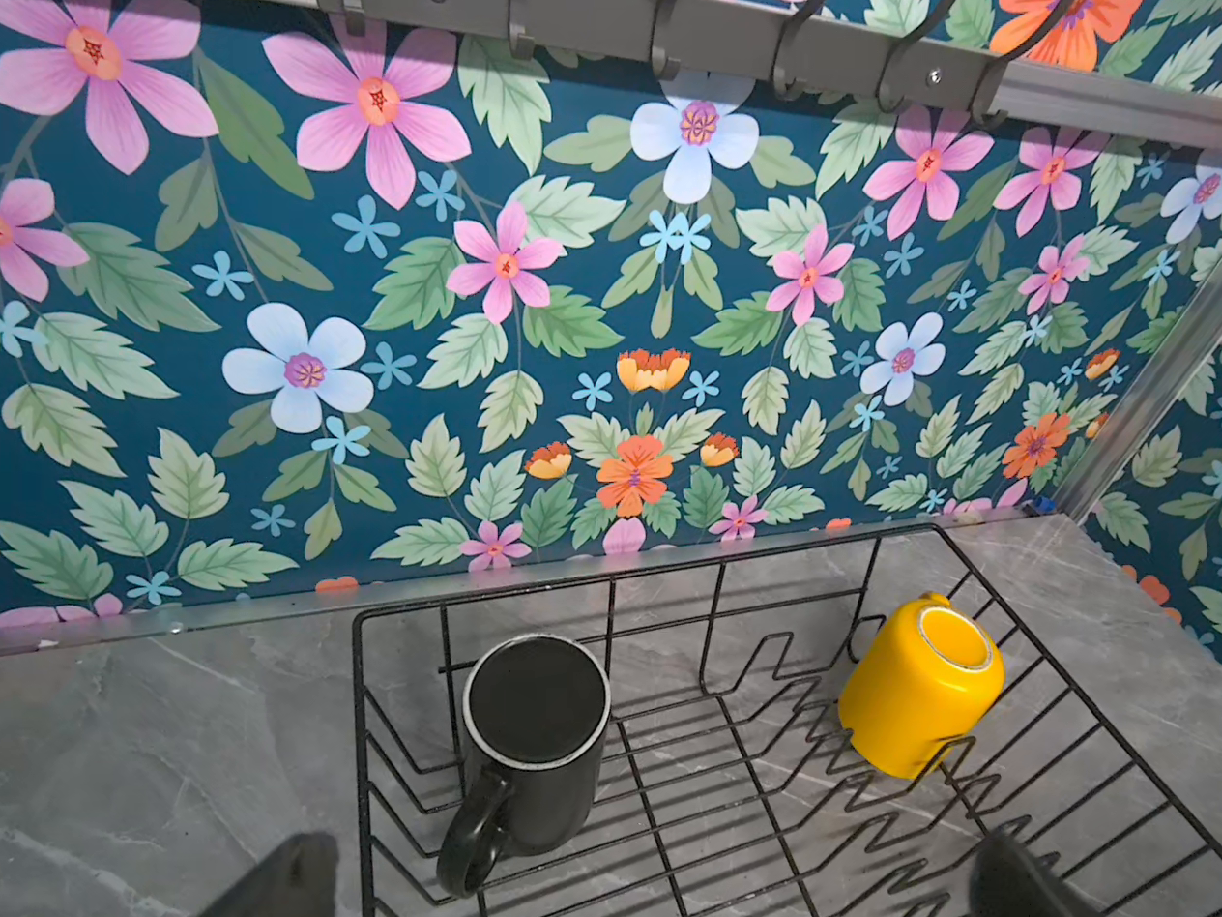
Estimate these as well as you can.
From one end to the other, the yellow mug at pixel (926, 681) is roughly 12 centimeters.
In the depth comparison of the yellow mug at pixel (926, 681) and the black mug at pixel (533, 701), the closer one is the black mug.
